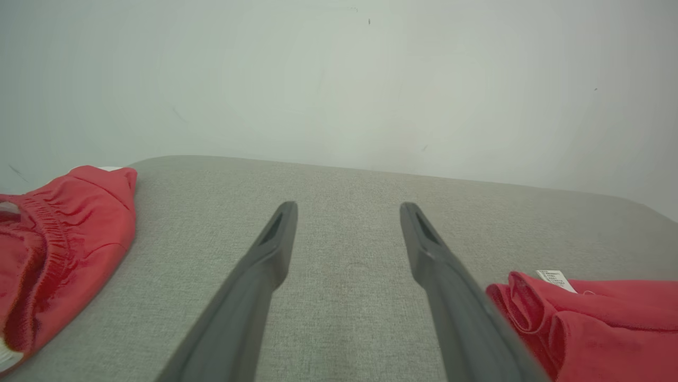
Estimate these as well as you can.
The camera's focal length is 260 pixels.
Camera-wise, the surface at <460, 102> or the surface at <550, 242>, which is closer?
The surface at <550, 242>.
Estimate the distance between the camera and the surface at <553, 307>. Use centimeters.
19.2 centimeters.
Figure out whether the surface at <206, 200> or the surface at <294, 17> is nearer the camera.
The surface at <206, 200>.
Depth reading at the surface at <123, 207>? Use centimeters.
25.8 centimeters.
